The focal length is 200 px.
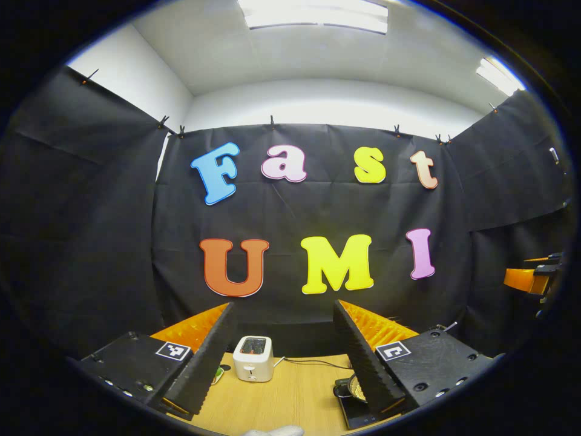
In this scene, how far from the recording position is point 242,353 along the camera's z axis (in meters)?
0.491

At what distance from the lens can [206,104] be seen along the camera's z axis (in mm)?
2197

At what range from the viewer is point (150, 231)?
0.794 metres

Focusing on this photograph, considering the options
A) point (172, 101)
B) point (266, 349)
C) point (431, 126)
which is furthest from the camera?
point (172, 101)

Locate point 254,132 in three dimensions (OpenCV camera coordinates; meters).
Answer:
(-0.225, -0.608, 1.097)

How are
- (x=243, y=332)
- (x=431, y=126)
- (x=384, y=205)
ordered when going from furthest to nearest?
1. (x=431, y=126)
2. (x=384, y=205)
3. (x=243, y=332)

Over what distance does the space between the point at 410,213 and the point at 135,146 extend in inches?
63.83

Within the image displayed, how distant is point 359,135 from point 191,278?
135.8cm

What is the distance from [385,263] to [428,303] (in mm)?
375

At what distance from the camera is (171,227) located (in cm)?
85.0

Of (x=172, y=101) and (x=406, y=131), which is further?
(x=172, y=101)

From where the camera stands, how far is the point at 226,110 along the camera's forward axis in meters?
2.086

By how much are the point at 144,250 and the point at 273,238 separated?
646 mm

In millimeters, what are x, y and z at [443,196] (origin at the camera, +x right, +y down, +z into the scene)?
(1020, -167, 985)

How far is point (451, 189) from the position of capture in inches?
39.12

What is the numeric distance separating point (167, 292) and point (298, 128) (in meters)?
1.295

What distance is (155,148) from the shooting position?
0.909m

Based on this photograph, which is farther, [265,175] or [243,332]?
[265,175]

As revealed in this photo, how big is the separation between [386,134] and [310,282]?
1210mm

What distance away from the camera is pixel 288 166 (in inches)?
40.18

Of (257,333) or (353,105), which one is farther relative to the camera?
(353,105)

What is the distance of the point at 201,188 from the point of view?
3.126 ft

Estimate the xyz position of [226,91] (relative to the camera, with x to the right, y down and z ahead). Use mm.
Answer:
(-976, -2221, 2256)
